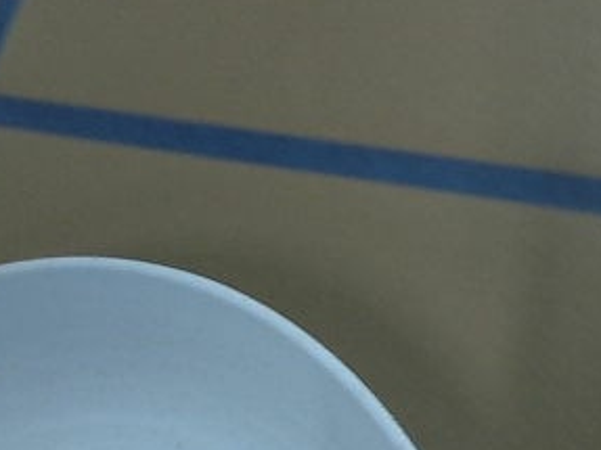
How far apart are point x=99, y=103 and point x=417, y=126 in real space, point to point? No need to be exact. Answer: 0.09 m
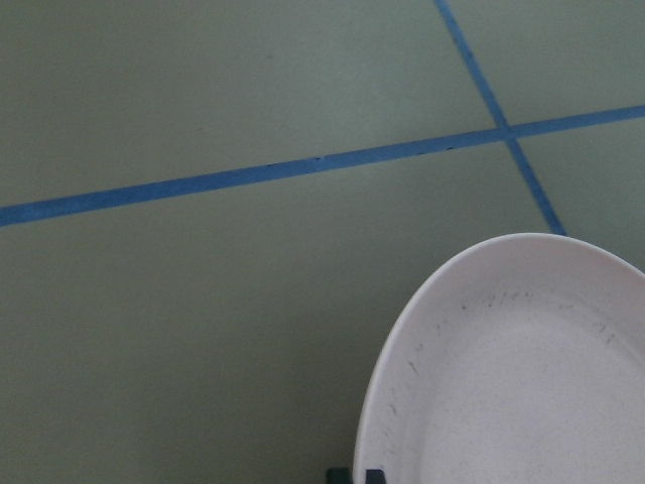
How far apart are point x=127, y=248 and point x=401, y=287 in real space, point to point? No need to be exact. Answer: 0.14 m
